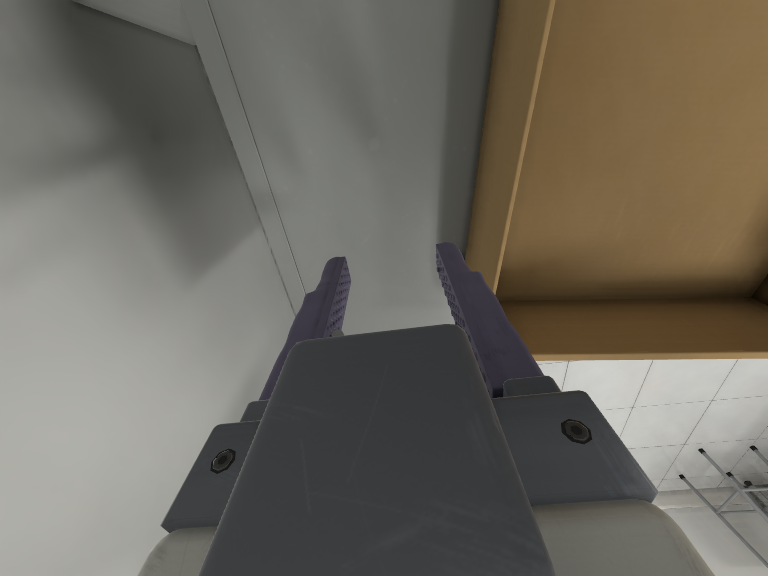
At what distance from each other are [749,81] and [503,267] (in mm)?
203

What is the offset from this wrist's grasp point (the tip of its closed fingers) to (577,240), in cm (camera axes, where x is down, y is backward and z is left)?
(-2.9, -9.7, -17.1)

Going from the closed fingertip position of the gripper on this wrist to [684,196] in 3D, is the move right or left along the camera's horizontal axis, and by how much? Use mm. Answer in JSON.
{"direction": "right", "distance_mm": 247}

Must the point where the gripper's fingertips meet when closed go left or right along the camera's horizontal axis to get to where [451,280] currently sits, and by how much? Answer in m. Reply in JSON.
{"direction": "right", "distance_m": 0.024}

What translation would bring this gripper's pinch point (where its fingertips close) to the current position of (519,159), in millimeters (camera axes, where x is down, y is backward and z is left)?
(-57, 5, -71)

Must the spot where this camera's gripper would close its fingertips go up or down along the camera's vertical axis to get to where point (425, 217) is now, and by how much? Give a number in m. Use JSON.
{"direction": "up", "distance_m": 0.048}

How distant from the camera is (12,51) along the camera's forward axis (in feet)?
1.227

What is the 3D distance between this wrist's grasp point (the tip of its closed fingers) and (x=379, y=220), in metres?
0.103

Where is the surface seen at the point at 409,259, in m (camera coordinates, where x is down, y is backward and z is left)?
(-0.027, -0.279, -0.024)

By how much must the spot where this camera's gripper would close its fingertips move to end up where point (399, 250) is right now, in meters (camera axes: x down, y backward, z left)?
(-0.021, -0.106, -0.010)

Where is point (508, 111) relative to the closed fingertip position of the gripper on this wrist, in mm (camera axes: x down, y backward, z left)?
(-91, -7, -70)

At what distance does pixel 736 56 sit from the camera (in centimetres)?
19.8

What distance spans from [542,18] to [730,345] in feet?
0.937

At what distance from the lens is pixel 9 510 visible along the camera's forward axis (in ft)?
1.053

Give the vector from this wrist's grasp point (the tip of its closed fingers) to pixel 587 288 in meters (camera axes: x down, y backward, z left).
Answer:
(0.015, -0.123, -0.198)

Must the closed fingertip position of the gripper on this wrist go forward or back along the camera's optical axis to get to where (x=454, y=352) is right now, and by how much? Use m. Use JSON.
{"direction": "back", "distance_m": 0.124}

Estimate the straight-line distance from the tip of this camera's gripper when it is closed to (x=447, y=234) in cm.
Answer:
11.7

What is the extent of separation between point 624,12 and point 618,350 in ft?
0.765

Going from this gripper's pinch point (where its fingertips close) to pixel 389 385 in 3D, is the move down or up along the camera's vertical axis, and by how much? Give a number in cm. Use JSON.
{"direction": "down", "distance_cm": 2.8}

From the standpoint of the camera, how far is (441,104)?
21.6 cm
